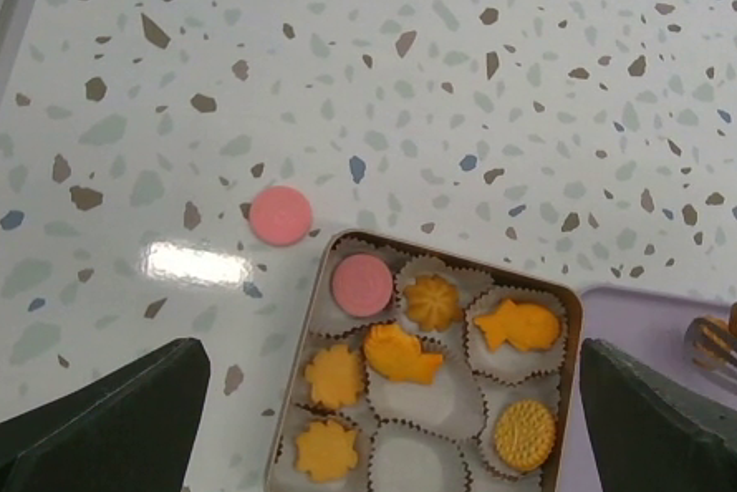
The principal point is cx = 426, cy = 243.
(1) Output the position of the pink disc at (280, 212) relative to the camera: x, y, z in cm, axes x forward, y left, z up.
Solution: [47.0, 10.6, 2.2]
